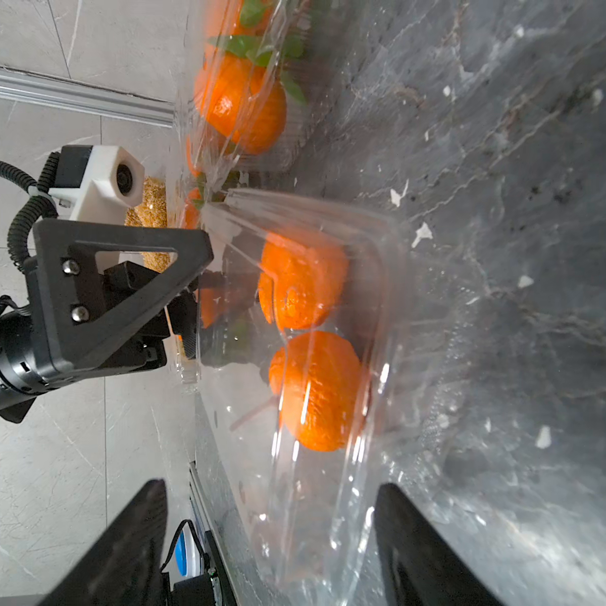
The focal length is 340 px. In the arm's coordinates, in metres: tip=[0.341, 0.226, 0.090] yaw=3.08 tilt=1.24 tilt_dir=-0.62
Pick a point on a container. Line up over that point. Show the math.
Container: pixel (276, 291)
Spot straight below the gripper: (475, 458)
Gap right in the image ≈ -0.071 m
Gap up in the image ≈ 0.061 m
Image right, in the arm's axes = (cos(yaw), sin(yaw)) = (cos(3.08), sin(3.08)) = (-0.998, 0.062)
Image up, in the arm's axes = (-sin(yaw), cos(yaw)) = (-0.062, -0.998)
Move = gap right × image right + gap up × image up = -0.071 × (-0.998, 0.062) + 0.061 × (-0.062, -0.998) = (0.067, -0.065) m
Target = tip + move = (0.341, 0.226) + (0.067, -0.065) = (0.408, 0.161) m
Distance to move = √(0.067² + (-0.065)²) = 0.093 m
Lined up before the move (within 0.02 m)? 0.093 ≥ 0.02, so no
